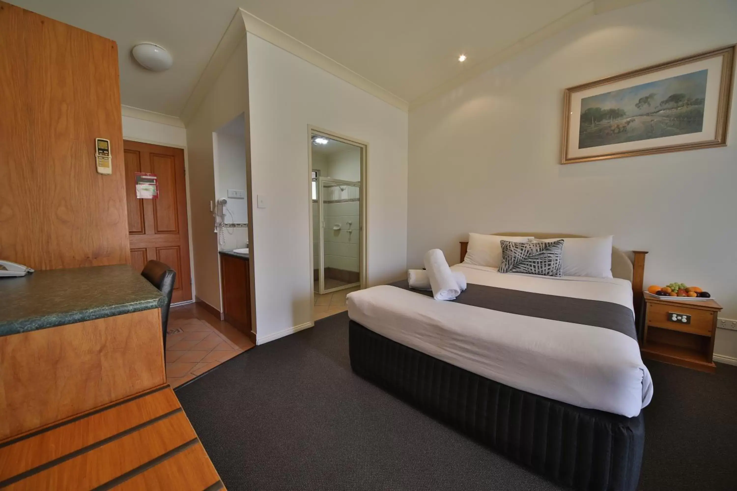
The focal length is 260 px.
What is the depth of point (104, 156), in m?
1.233
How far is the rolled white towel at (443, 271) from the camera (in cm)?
169.4
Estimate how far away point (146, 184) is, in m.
3.299
